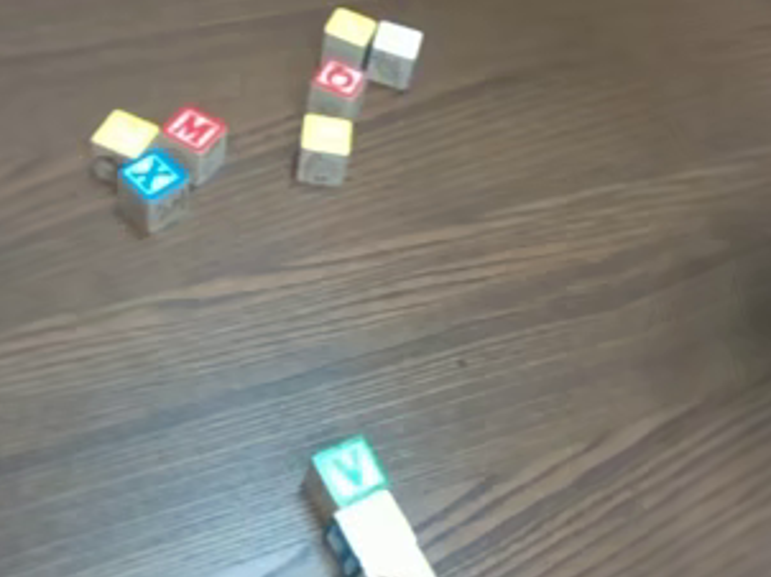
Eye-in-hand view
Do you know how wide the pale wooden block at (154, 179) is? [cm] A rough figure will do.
5 cm.
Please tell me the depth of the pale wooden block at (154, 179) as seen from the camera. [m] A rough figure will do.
0.47 m.
